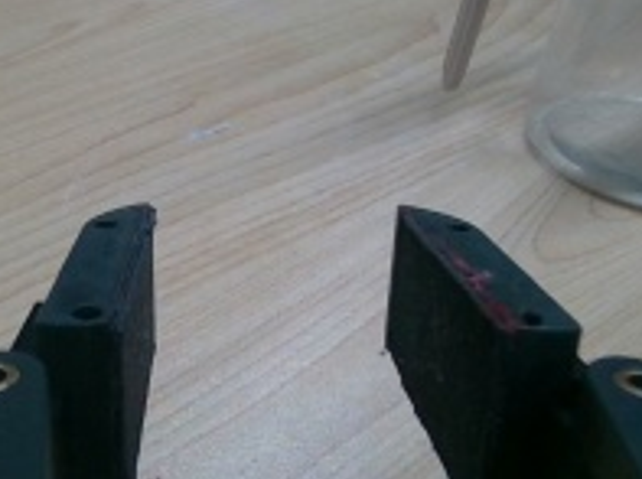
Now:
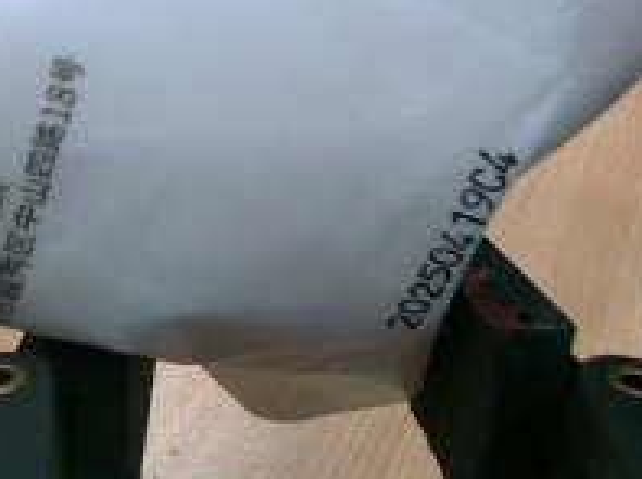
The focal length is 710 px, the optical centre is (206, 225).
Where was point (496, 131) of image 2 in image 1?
out of view
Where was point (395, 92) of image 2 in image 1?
out of view
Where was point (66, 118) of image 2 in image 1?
out of view
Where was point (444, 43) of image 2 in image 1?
out of view
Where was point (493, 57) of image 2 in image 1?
out of view
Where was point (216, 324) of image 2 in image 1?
out of view
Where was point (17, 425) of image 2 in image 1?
on the gripper
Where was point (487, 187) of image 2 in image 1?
out of view
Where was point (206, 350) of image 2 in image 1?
out of view
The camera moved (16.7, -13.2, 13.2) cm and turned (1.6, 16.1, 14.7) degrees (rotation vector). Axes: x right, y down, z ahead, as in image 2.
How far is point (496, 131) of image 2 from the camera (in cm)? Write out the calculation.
In image 1: out of view, so can't triangulate
Depth ~ 5.7 cm
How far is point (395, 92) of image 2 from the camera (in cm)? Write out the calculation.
In image 1: out of view, so can't triangulate
Depth ~ 5.5 cm
